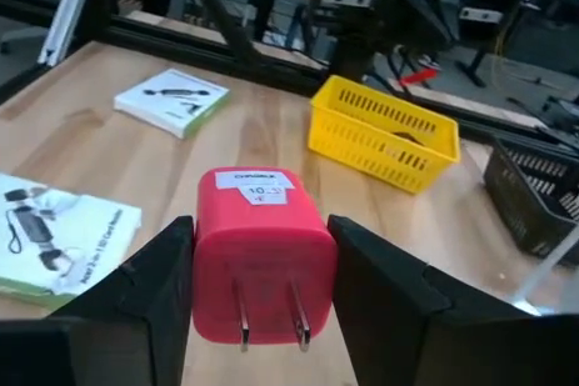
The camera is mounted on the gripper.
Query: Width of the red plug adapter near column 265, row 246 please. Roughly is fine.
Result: 3 centimetres
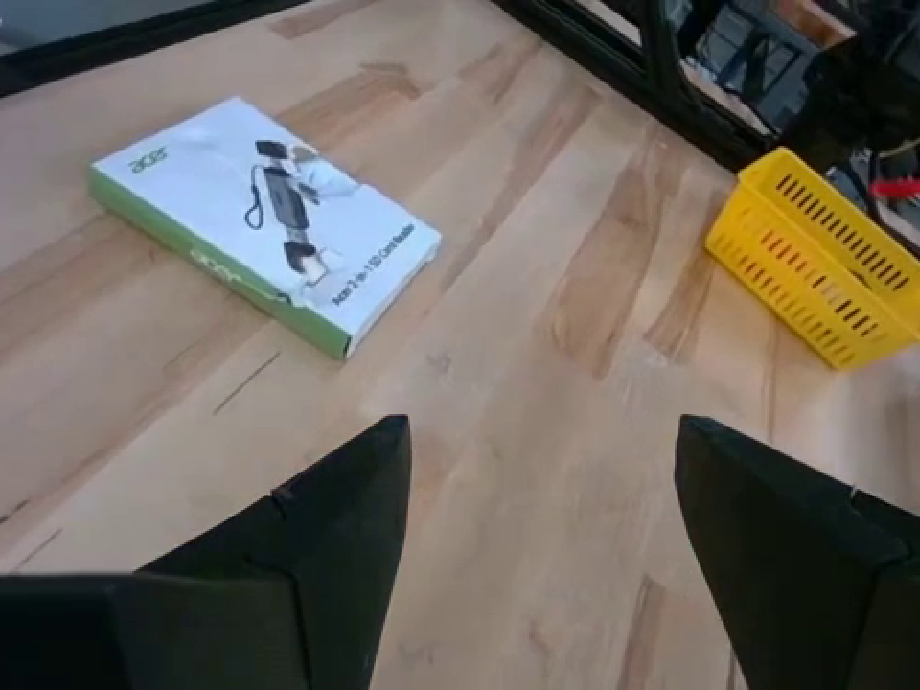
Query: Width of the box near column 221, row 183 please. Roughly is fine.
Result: 11 centimetres
